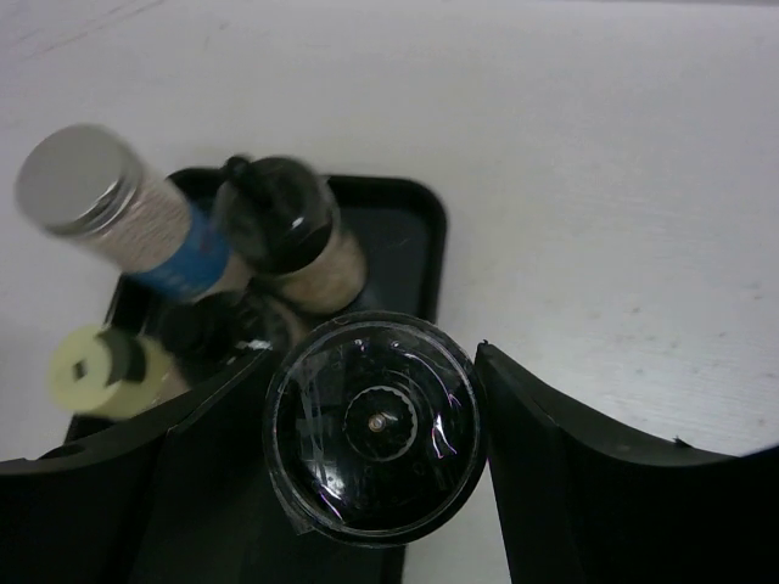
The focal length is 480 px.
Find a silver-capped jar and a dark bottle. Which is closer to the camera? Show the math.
Silver-capped jar: at (85, 187), depth: about 22.6 cm
Dark bottle: at (276, 213), depth: about 25.0 cm
Depths: 22.6 < 25.0
Closer to the camera: silver-capped jar
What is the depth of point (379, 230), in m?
0.363
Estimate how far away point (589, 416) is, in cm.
8.8
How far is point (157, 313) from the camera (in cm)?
36.9
